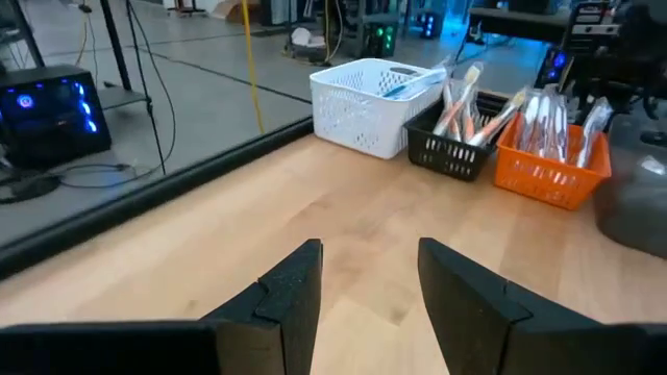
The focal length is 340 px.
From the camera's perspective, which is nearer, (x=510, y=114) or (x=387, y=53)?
(x=510, y=114)

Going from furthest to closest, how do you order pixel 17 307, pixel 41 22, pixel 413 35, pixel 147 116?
1. pixel 413 35
2. pixel 41 22
3. pixel 147 116
4. pixel 17 307

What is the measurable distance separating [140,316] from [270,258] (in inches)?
4.00

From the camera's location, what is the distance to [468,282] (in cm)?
7.4

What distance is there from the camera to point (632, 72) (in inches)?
20.24

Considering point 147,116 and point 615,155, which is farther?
point 147,116

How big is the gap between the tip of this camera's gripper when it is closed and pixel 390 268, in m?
0.189

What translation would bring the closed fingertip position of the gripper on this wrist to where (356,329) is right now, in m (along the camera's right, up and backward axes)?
(0.004, -0.078, -0.127)

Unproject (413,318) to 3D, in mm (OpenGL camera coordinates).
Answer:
(57, -94, -248)

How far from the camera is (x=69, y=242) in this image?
0.905 feet

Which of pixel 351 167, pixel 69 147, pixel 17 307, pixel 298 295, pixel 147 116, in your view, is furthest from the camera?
pixel 147 116

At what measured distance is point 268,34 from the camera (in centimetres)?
536.0

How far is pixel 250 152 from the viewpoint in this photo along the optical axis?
418 mm

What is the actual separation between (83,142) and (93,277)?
2.250 meters

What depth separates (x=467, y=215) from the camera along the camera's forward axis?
0.361m

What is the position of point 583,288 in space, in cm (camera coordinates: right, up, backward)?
(21.0, -8.3, -28.4)

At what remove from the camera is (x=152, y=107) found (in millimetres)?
2754

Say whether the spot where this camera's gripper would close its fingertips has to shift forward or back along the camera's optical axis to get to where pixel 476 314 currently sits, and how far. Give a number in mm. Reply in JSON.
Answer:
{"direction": "back", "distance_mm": 40}

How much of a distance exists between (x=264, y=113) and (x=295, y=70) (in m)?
1.359

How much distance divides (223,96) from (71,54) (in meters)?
1.606

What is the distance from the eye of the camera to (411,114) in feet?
1.409

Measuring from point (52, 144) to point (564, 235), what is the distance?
2.437 meters

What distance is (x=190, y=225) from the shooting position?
0.316 m

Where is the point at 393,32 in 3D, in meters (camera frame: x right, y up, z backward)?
(0.759, 2.101, -4.467)

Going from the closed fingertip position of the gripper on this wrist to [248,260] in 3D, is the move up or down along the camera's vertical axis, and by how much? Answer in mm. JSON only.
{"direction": "down", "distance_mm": 40}

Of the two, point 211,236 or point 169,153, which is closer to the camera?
point 211,236

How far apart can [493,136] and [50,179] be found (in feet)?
7.167
